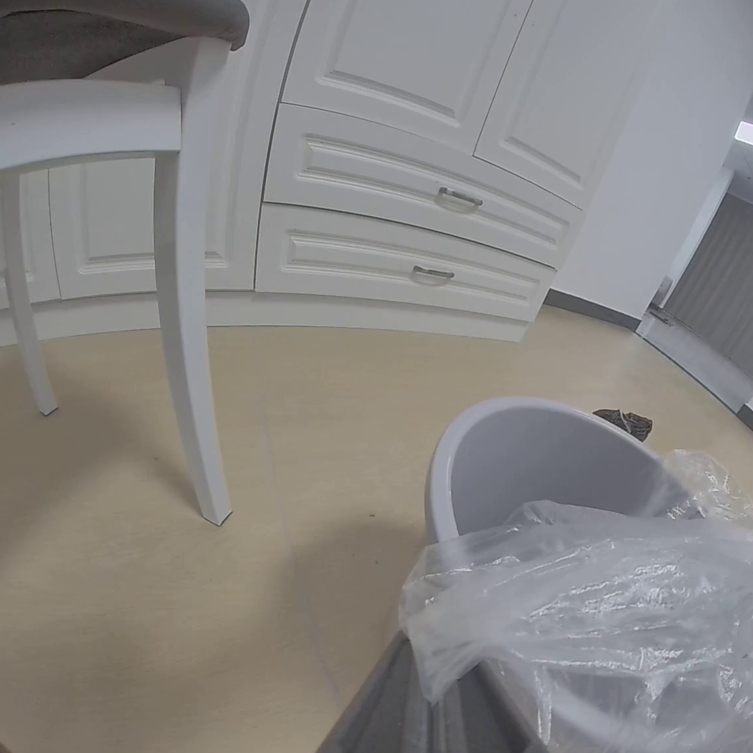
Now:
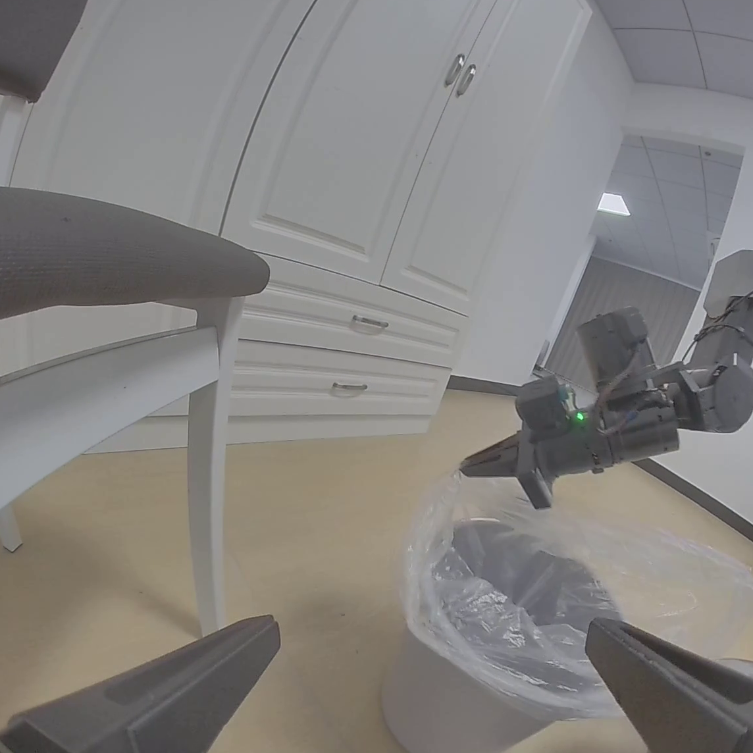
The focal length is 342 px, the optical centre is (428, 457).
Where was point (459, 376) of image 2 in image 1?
[562, 291]
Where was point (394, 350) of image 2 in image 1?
[488, 235]
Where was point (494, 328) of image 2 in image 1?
[612, 245]
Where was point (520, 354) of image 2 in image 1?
[639, 283]
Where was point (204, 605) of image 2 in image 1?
[195, 472]
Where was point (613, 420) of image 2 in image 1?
moved
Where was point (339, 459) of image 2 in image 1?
[414, 352]
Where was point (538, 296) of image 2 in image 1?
[665, 217]
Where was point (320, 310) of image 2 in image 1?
[400, 178]
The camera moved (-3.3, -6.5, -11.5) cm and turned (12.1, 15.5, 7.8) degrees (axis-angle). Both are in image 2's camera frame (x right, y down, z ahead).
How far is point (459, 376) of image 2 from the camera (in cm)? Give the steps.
Same point in image 1: (562, 291)
Lens distortion: too large to triangulate
Depth ≈ 208.4 cm
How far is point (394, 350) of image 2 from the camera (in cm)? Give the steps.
Same point in image 1: (488, 235)
Lens distortion: too large to triangulate
Depth ≈ 93.6 cm
